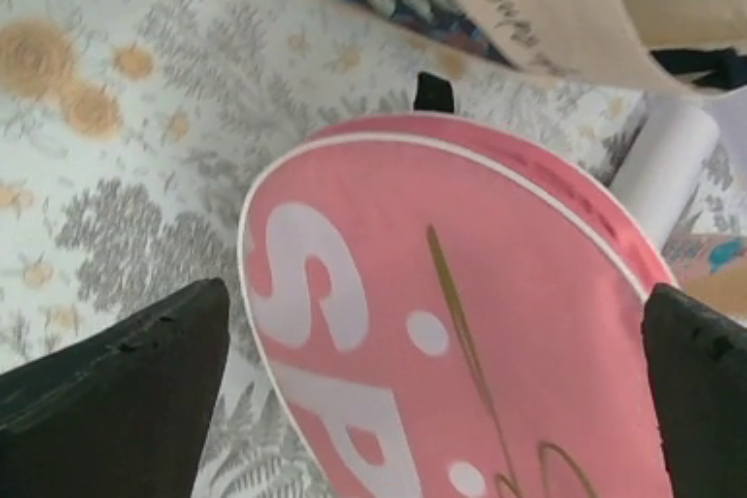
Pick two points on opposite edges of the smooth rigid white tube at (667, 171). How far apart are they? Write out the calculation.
Physical size ≈ 6.3 cm
Opposite edges: (629, 151), (695, 185)
Size in the image = √((695 - 629)² + (185 - 151)²) = 74 px
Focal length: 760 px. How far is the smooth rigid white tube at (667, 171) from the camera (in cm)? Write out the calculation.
Depth = focal length · physical size / size in the image = 760 · 6.3 / 74 = 64.7 cm
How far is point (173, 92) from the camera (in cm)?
46.5
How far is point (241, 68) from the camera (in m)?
0.491
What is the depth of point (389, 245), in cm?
29.7
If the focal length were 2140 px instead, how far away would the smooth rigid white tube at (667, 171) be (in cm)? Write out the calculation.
Depth = focal length · physical size / size in the image = 2140 · 6.3 / 74 = 182.2 cm
